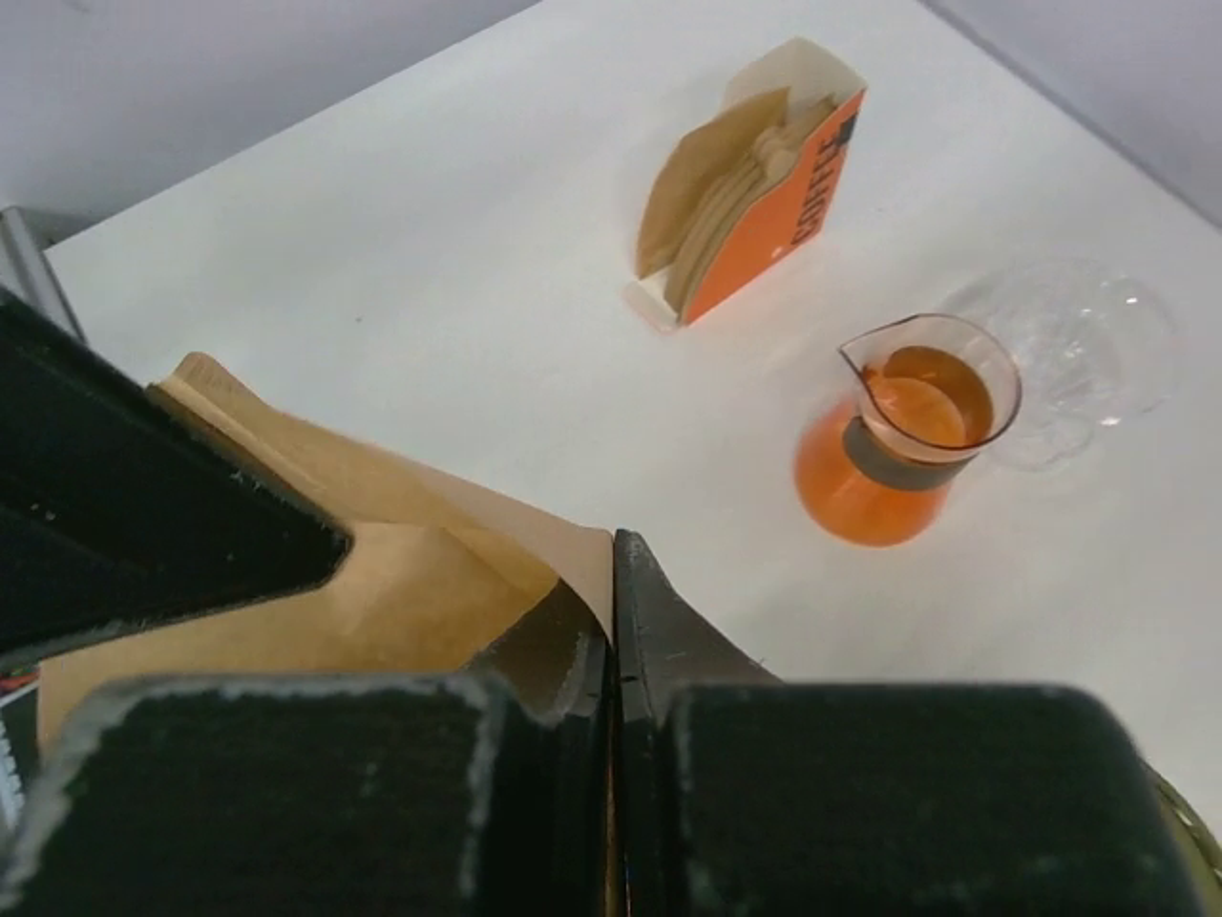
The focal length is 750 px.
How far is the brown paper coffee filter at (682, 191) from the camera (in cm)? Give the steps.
Real size ≈ 11.8 cm
Edge pixels: (637, 248), (760, 94)
Size in pixels = √((760 - 637)² + (248 - 94)²) = 197 px
Distance = focal length × real size / size in pixels = 750 × 11.8 / 197 = 44.9 cm
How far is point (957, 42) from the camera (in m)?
0.60
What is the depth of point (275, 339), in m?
0.52
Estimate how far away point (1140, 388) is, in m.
0.48
